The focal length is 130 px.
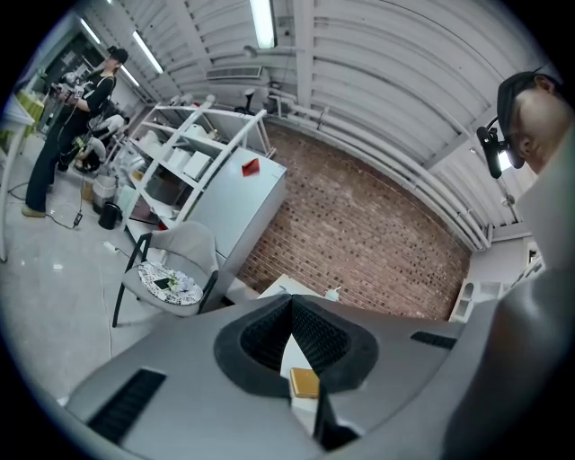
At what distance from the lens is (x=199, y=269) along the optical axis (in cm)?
90.8

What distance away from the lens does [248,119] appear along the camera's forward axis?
1.129 meters

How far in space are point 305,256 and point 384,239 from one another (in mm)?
1032

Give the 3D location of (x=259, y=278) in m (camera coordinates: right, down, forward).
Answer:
(-0.350, 0.587, 1.522)

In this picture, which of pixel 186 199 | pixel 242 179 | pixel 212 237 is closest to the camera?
pixel 212 237

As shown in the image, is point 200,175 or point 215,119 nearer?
point 200,175

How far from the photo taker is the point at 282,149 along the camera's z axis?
1.802 meters

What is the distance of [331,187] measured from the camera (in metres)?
1.661

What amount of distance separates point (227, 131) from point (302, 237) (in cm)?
176.2

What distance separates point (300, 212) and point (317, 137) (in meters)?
1.220

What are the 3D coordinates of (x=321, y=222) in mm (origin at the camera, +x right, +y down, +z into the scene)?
(384, -80, 1595)

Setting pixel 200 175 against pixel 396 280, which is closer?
pixel 200 175

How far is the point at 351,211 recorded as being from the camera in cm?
159.6

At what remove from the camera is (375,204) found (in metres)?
1.590

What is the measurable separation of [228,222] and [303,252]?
89.8cm

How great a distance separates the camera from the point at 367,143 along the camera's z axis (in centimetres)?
142.4

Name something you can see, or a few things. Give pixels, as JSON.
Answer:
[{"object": "calculator", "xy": [304, 382]}, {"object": "person", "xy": [67, 118]}]

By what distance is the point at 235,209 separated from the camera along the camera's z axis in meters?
1.015
